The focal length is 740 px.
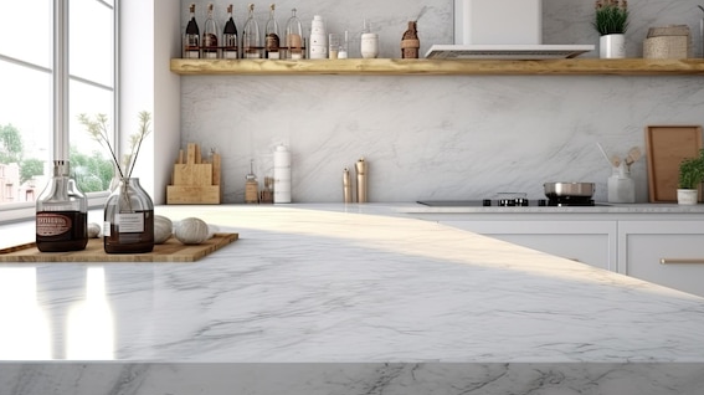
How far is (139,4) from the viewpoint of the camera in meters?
3.65

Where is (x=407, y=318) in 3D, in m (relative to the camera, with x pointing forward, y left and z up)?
(0.91, -0.07, -0.15)

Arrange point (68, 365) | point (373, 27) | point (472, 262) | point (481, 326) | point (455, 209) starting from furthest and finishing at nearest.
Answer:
1. point (373, 27)
2. point (455, 209)
3. point (472, 262)
4. point (481, 326)
5. point (68, 365)

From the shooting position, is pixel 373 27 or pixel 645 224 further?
pixel 373 27

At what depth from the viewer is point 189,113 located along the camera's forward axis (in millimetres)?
4108

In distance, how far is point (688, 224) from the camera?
11.1 ft

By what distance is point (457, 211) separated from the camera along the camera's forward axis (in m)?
3.39

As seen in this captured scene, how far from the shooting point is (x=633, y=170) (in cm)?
411

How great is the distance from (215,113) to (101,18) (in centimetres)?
85

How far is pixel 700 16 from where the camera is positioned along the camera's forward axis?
4.10m

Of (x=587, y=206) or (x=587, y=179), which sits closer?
(x=587, y=206)

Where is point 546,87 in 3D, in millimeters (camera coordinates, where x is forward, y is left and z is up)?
(4097, -1078, 608)

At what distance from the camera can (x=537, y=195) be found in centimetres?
410

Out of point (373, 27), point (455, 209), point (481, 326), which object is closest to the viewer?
point (481, 326)

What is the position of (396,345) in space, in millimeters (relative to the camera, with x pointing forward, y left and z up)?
(774, -47, -155)

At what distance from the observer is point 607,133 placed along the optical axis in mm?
4107

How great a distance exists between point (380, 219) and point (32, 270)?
157 centimetres

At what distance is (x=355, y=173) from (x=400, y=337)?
330cm

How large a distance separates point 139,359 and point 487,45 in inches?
123

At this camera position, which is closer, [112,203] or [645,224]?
[112,203]

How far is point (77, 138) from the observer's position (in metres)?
3.11

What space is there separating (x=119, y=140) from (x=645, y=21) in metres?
2.91

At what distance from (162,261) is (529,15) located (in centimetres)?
269
